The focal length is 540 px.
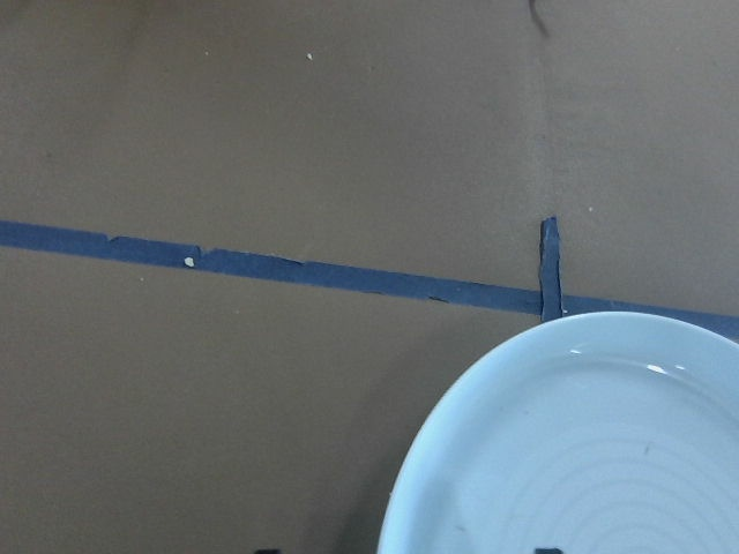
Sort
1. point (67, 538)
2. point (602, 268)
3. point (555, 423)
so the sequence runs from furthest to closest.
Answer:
1. point (602, 268)
2. point (555, 423)
3. point (67, 538)

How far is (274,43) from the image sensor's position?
0.239 m

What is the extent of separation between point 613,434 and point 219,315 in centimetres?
14.4

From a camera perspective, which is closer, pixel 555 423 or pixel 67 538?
pixel 67 538

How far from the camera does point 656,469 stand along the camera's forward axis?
0.187 metres

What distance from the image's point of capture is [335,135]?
225 millimetres

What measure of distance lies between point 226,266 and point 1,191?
3.32 inches

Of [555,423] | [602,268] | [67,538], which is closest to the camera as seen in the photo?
[67,538]

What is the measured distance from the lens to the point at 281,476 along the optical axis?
0.170 meters

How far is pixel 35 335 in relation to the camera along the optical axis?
0.571 ft

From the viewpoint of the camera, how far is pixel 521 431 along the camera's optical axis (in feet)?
0.598

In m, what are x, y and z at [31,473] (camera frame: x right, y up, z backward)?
(-0.100, -0.058, -0.159)

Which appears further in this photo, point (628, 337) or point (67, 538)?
point (628, 337)

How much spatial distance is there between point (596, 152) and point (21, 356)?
0.243 metres

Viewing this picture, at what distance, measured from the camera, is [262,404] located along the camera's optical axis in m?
0.178

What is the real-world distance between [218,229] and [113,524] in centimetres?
10.2

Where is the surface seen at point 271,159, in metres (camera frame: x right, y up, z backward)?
(-0.039, 0.048, -0.215)

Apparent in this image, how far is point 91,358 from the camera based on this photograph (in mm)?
174

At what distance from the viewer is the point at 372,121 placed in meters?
0.231

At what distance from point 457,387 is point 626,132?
164mm

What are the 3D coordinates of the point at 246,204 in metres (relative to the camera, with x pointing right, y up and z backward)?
(-0.047, 0.029, -0.205)

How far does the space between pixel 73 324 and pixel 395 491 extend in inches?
4.62

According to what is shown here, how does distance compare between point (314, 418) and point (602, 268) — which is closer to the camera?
point (314, 418)
